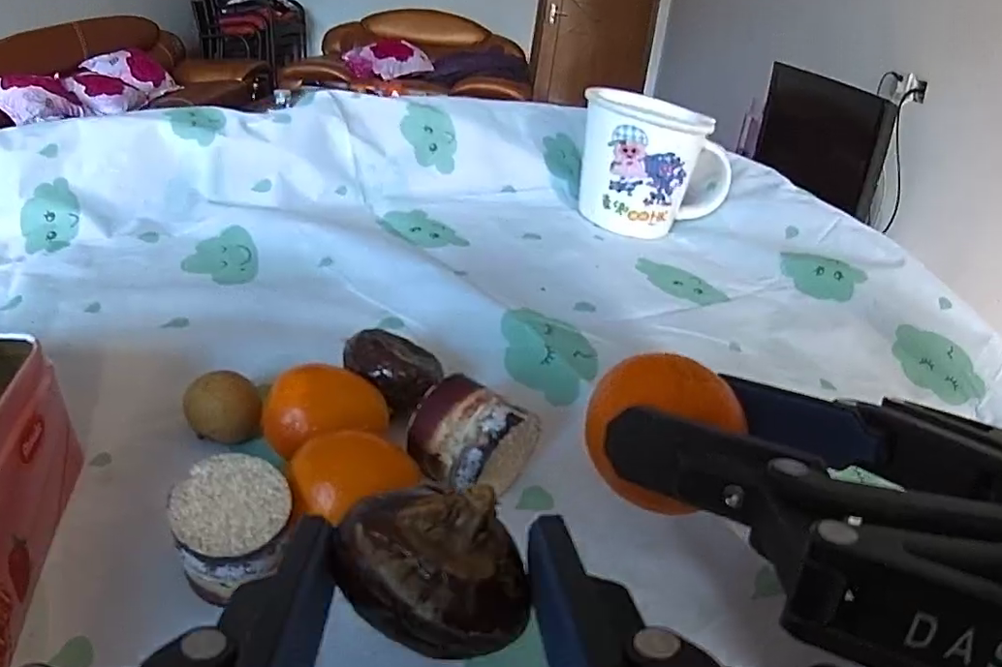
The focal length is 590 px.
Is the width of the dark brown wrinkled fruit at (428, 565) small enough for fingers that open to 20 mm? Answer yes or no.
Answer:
No
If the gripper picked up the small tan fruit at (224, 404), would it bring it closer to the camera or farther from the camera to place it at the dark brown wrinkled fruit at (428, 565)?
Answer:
Closer
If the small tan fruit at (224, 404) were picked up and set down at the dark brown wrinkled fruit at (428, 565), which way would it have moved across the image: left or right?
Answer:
Right
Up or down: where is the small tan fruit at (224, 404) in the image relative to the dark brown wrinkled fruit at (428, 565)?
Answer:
Up
